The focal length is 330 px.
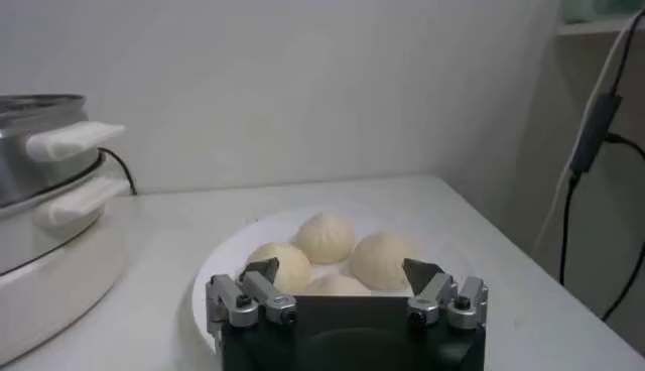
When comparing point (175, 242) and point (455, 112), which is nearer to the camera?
point (175, 242)

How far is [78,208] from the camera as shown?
0.302 meters

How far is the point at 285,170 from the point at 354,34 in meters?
0.293

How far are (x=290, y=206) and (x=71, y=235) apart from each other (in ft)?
1.137

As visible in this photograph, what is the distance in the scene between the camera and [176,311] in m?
0.366

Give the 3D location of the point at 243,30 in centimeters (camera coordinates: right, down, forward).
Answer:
(-14.6, -27.5, 57.9)

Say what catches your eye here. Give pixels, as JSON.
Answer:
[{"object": "baozi", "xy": [341, 277]}]

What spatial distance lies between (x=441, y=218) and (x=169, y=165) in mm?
536

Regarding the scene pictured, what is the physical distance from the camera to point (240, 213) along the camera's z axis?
592 millimetres

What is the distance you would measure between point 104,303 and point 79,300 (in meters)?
0.040

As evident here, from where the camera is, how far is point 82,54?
576mm

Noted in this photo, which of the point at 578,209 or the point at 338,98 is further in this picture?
the point at 578,209

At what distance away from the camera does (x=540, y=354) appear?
31.1cm

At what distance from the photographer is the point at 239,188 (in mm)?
698

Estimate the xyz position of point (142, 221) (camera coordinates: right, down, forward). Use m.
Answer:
(-0.316, 0.059, 0.564)

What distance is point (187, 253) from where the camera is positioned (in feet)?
1.546

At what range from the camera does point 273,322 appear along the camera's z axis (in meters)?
0.145

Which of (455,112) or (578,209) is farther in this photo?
(578,209)
